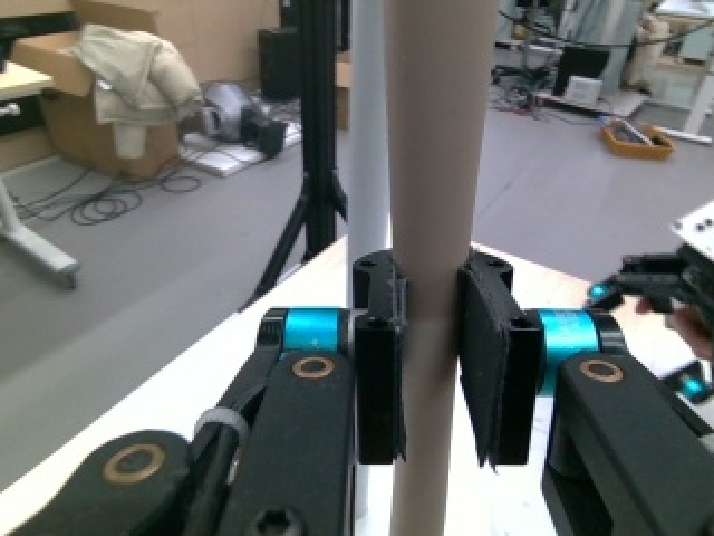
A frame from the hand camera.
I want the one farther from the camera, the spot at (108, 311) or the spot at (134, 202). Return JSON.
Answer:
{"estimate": "spot at (134, 202)"}
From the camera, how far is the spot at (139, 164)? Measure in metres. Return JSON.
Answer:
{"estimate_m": 2.09}
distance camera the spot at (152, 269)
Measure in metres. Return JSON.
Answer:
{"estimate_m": 1.65}
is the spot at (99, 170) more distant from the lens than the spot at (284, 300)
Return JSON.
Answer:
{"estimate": true}
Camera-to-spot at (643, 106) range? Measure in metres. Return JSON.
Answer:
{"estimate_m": 3.62}
